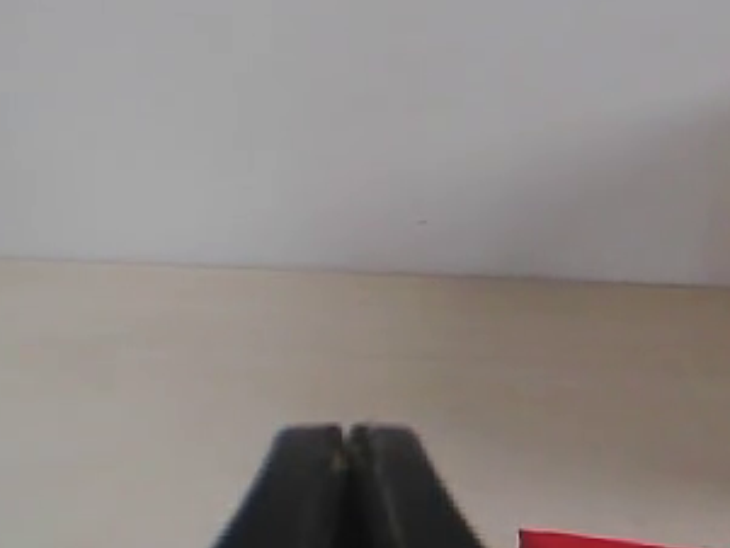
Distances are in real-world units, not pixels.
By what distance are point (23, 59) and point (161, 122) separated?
7.4cm

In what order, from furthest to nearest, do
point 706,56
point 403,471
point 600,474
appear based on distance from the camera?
point 706,56
point 600,474
point 403,471

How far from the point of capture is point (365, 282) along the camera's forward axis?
61.1 centimetres

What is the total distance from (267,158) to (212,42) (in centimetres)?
6.5

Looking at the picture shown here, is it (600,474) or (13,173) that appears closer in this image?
(600,474)

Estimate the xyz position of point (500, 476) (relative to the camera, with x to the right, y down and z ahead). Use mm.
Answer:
(51, 76, 457)

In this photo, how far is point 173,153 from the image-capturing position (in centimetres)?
59.9

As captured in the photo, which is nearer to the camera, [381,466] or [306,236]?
[381,466]

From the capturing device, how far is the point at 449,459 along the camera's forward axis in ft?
1.536

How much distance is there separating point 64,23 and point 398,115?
16.9cm

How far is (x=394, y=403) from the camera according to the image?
1.657 feet

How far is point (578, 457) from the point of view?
468 mm

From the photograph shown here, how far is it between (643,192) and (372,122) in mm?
136

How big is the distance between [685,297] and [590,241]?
5.2 cm

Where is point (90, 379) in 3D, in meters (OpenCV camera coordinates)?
(-0.121, 0.046, 0.528)

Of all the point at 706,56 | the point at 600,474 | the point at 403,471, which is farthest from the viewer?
the point at 706,56

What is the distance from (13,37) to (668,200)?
330 millimetres

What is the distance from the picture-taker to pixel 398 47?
0.559m

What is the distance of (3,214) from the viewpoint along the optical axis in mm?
626

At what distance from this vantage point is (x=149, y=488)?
0.454 m

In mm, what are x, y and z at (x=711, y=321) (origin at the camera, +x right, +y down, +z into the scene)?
(162, 22, 566)

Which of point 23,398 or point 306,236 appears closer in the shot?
point 23,398

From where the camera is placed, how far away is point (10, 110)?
0.597 meters
